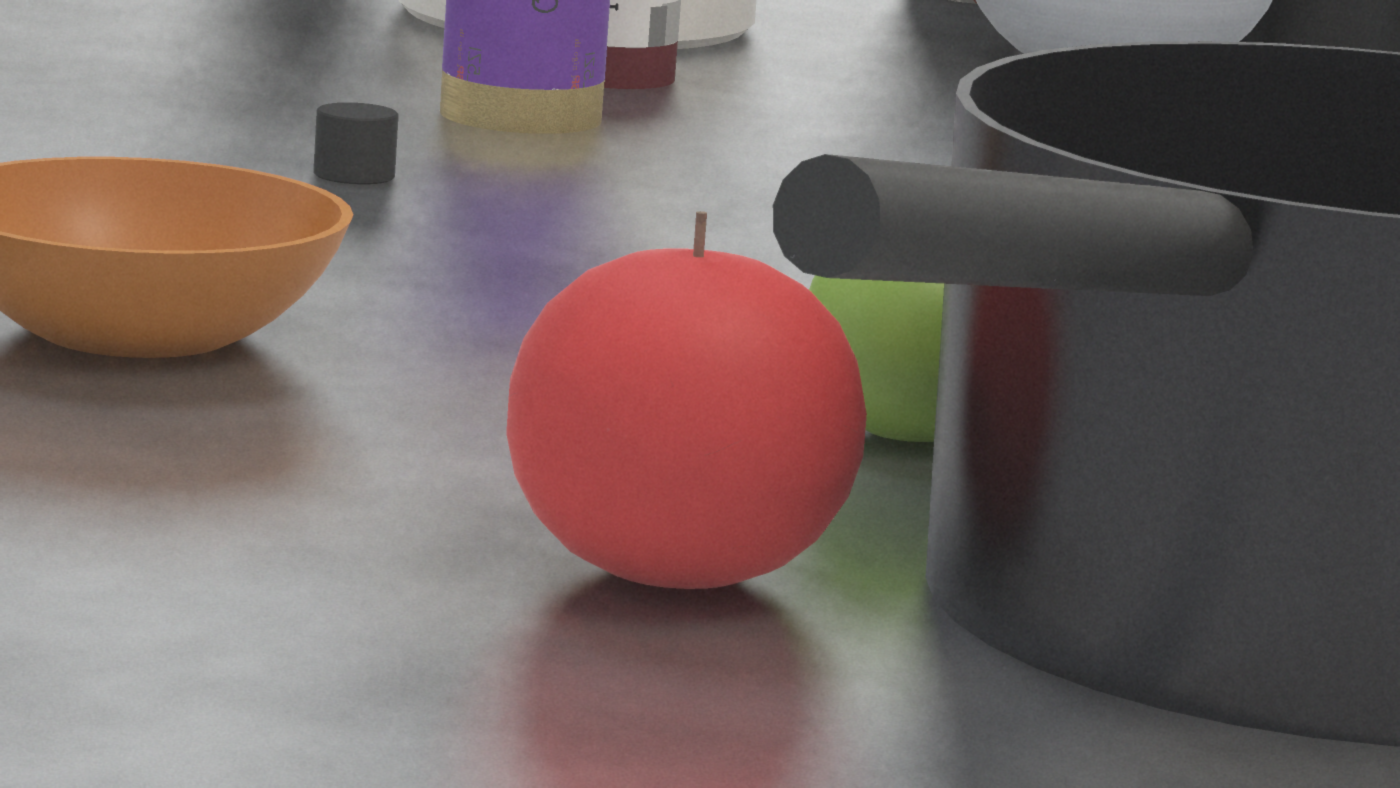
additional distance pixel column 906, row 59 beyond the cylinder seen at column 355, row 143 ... 28.2 centimeters
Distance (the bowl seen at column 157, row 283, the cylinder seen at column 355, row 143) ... 25.9 centimeters
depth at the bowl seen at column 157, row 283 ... 116.6 centimeters
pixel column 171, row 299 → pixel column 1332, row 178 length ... 29.8 centimeters
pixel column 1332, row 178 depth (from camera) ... 113.1 centimeters
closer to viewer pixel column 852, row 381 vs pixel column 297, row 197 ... Pixel column 852, row 381
